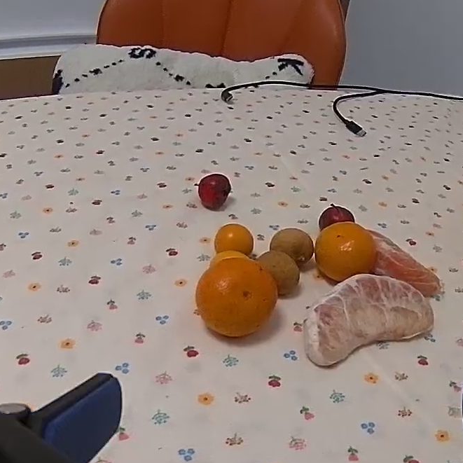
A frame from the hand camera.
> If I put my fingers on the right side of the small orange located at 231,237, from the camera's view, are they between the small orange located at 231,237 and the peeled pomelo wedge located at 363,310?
Yes.
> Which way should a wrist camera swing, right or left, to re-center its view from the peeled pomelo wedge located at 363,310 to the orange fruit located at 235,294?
Left.
